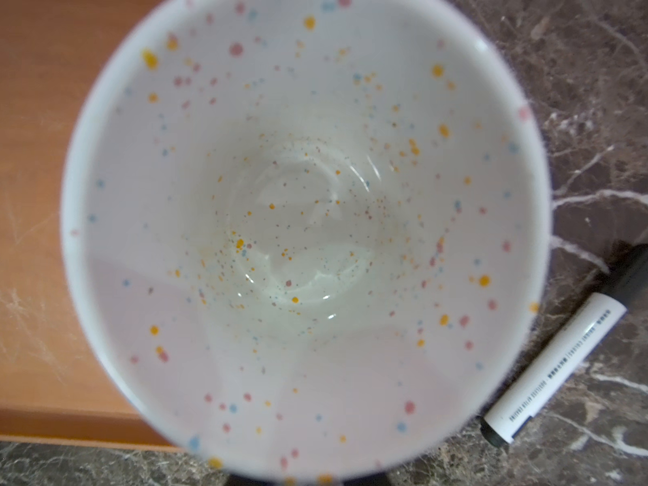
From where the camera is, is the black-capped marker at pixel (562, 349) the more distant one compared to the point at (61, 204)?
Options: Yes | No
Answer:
Yes
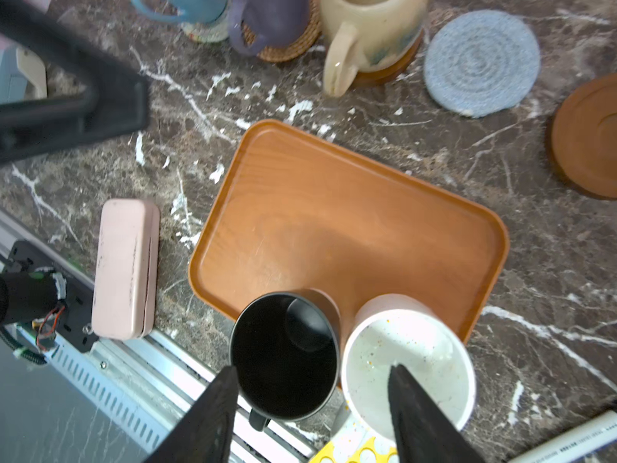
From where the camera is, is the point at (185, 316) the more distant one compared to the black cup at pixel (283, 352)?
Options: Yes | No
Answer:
Yes
